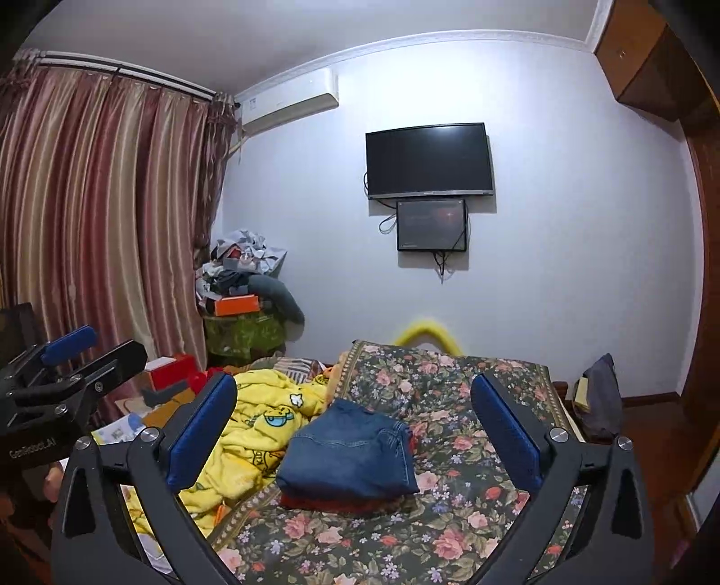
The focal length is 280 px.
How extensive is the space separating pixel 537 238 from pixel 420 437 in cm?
126.2

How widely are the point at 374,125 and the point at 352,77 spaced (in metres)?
0.482

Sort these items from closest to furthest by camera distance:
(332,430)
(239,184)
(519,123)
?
(332,430) → (519,123) → (239,184)

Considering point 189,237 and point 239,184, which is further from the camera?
point 239,184

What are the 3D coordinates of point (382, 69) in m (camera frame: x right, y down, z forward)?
(0.211, -1.565, 1.427)

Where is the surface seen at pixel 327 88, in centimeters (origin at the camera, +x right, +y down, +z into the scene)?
(-16.0, -138.1, 145.9)

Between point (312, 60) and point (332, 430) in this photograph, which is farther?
point (312, 60)

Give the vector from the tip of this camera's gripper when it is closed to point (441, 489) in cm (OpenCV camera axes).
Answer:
(15.5, 29.6, 25.0)

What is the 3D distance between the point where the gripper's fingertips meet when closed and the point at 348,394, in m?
0.652

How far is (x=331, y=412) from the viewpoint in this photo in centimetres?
58.2

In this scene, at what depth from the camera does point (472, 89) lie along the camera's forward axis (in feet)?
4.043

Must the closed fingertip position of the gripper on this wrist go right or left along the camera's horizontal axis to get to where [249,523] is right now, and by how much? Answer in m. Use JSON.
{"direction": "left", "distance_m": 0.180}

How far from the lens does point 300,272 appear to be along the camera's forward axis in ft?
6.254

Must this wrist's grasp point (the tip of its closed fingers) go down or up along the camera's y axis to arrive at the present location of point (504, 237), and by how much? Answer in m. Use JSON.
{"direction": "up", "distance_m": 0.366}

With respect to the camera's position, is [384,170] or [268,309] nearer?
[384,170]

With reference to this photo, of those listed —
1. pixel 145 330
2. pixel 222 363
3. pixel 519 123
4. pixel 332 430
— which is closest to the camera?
pixel 332 430

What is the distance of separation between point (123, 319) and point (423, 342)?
1.865 metres

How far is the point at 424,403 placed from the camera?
28.75 inches

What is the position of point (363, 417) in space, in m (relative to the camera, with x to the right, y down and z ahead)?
(0.025, 0.256, 0.557)

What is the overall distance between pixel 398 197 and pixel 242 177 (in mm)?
1350

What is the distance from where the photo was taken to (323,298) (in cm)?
186.0

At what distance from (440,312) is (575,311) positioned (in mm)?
840

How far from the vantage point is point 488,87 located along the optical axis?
46.66 inches

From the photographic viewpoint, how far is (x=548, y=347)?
1.300 meters

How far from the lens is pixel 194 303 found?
1.714 m

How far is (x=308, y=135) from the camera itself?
173.2cm

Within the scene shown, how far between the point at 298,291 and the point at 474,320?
3.884ft
